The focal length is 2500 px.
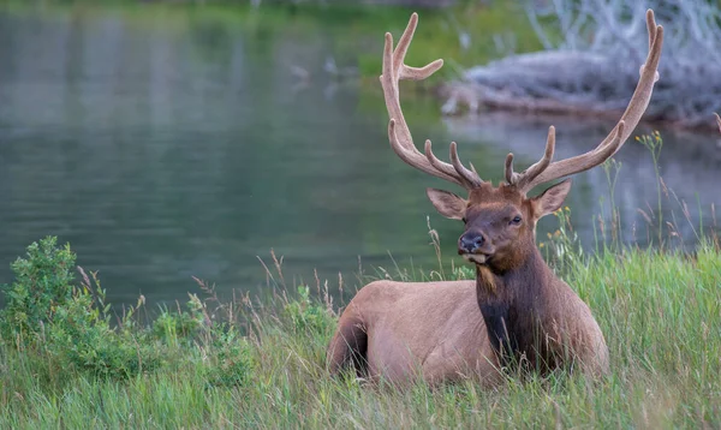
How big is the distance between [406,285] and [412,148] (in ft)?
4.60

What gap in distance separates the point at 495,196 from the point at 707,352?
3.95 feet

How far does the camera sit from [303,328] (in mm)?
14945

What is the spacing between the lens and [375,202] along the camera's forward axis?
32594 millimetres

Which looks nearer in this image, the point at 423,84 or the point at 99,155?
the point at 99,155

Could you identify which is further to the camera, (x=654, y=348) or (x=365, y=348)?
(x=365, y=348)

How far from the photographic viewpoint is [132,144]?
41219 millimetres

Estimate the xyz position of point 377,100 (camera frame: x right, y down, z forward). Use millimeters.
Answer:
(390, -2571, 56062)

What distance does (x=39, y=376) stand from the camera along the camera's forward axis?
43.1 feet

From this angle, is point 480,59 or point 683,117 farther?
point 480,59

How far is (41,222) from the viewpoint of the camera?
92.8 ft

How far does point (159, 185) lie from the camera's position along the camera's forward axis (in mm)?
33906

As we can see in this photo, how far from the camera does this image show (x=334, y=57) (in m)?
69.6

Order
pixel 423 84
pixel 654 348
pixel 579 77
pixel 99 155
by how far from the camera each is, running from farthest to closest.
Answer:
pixel 423 84 > pixel 579 77 > pixel 99 155 > pixel 654 348

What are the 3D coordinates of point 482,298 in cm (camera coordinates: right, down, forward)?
(54, 37, 1118)

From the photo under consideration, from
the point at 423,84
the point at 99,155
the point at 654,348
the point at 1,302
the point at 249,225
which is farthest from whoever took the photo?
the point at 423,84

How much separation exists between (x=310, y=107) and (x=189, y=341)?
3774cm

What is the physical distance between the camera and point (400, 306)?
44.7 feet

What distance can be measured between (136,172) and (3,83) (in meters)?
20.7

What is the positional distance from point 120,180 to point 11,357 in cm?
2118

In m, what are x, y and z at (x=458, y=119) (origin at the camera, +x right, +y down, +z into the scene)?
(1.94, -1.89, 49.47)

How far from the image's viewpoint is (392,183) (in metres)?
36.0

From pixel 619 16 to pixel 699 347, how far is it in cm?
3774
